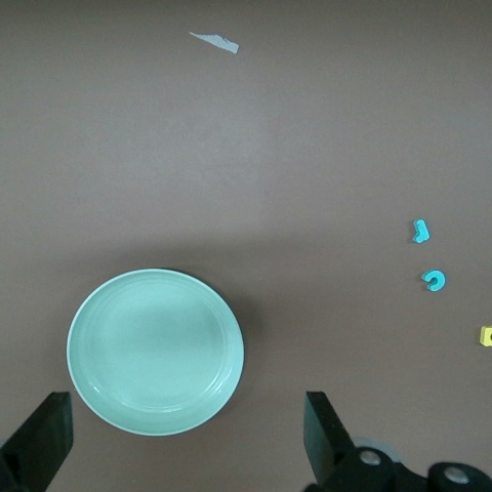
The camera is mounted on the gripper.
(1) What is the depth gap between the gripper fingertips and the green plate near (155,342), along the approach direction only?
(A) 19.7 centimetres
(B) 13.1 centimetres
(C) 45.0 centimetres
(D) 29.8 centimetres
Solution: D
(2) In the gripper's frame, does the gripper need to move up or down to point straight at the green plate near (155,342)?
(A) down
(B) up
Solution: A
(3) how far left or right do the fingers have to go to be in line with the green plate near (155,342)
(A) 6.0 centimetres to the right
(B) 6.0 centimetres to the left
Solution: B
